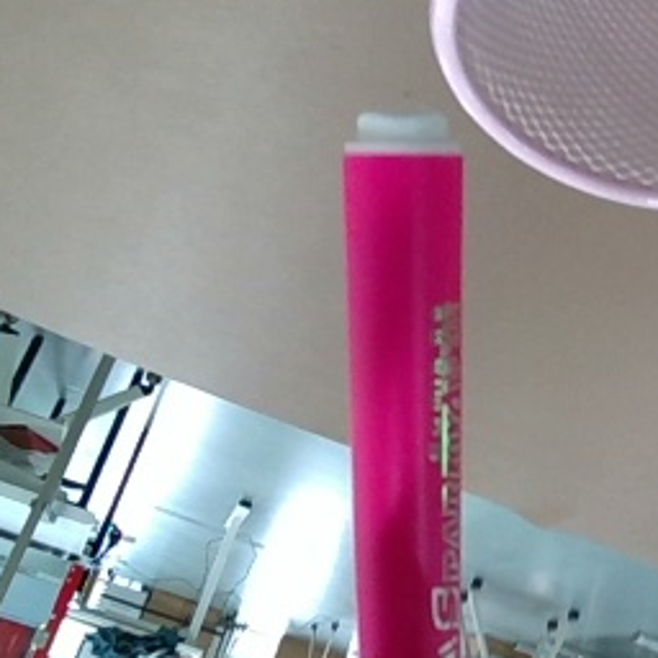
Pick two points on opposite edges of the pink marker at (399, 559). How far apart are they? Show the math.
Actual span ≈ 1.4 cm
Endpoints: (355, 559), (458, 559)
Apparent span = 458 − 355 = 103 px
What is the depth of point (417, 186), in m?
0.120
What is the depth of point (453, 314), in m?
0.129
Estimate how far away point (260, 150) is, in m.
0.429
